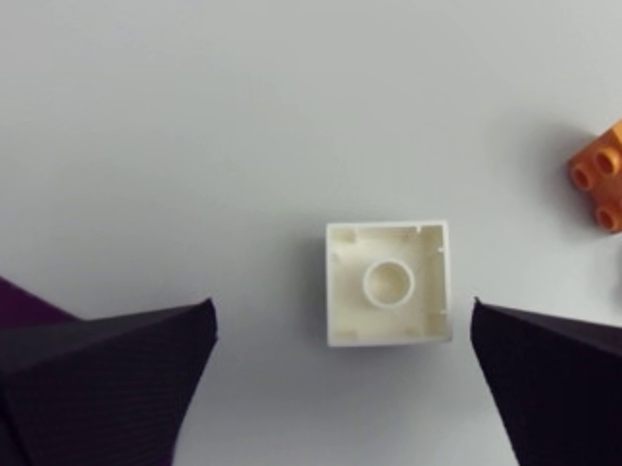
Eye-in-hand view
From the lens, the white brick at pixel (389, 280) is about 10.9 centimetres away.
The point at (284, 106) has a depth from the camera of 14.3 centimetres.
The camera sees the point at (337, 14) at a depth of 14.7 centimetres.
